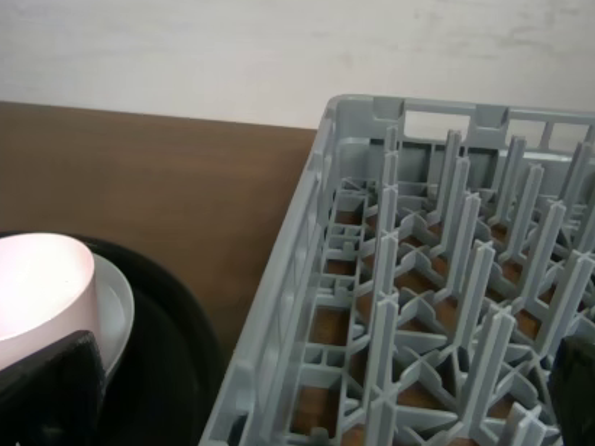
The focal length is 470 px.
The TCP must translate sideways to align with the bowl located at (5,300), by 18 cm to the left.
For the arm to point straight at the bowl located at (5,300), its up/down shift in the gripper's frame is 9 cm down.
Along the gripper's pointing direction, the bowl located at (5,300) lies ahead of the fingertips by 13 cm.
